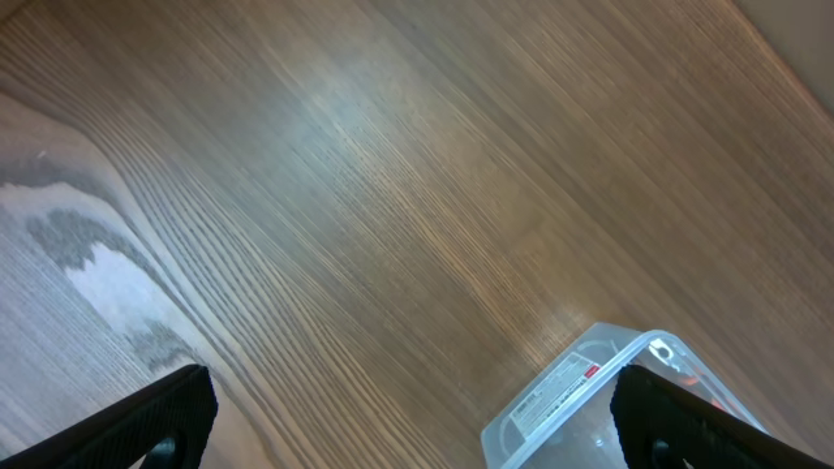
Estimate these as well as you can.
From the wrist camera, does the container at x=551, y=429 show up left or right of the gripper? Right
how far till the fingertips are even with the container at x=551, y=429 Approx. 138mm
